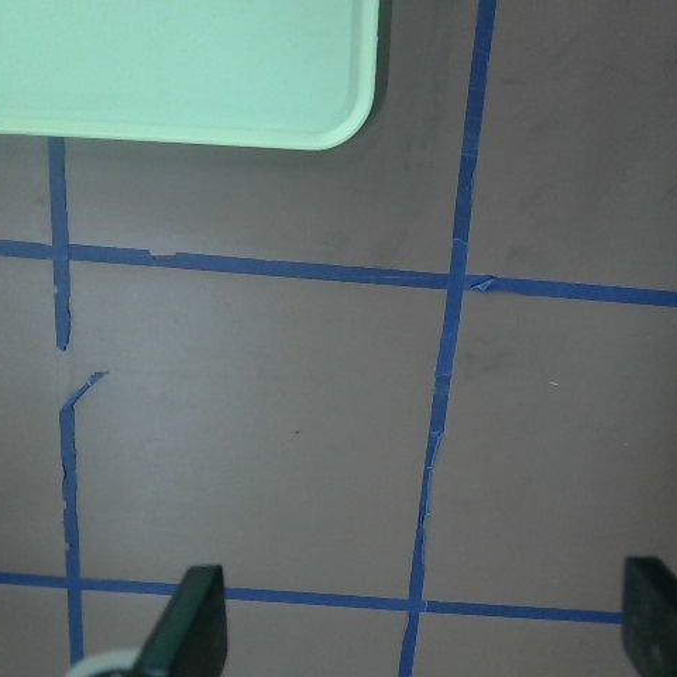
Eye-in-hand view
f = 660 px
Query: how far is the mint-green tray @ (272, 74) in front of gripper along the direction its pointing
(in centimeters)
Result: 23 cm
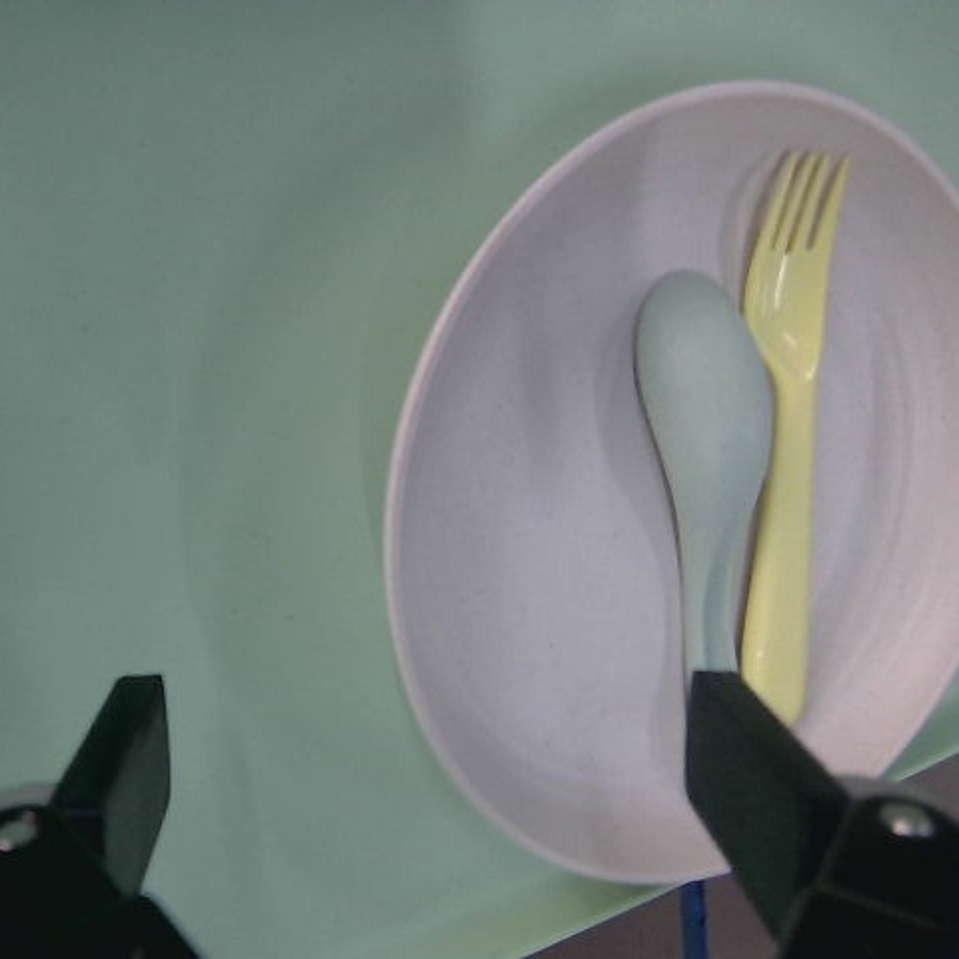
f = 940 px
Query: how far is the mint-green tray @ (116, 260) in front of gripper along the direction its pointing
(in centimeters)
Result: 6 cm
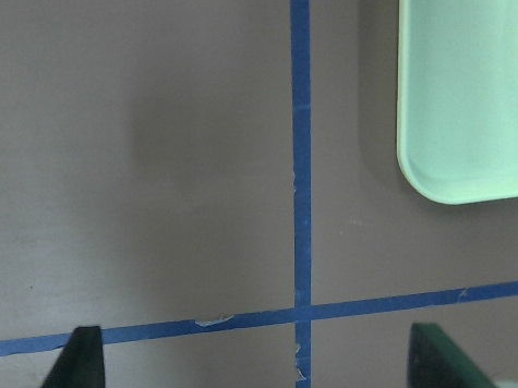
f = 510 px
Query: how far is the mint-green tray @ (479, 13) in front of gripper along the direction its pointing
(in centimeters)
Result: 13 cm
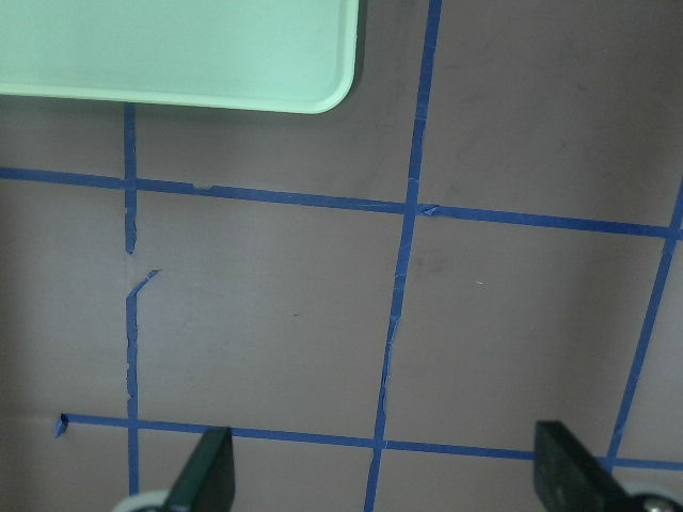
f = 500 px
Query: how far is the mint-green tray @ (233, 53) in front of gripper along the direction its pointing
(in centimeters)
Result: 26 cm
